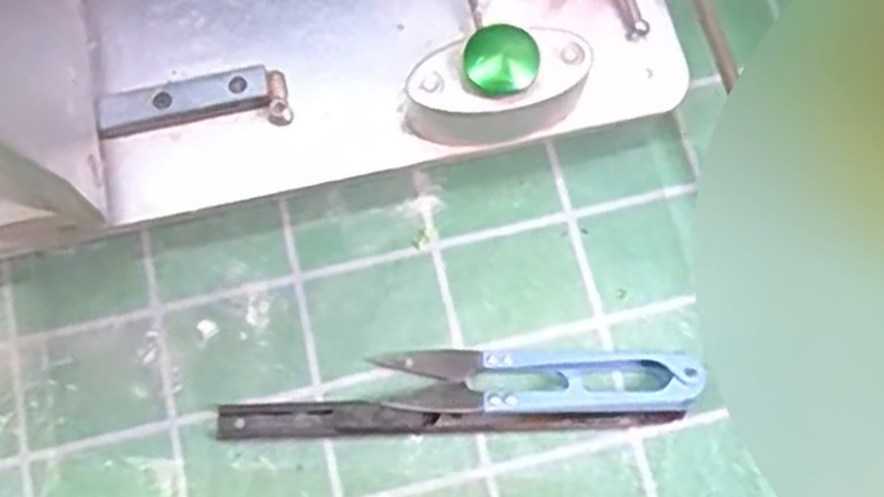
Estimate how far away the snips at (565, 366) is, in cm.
30.0
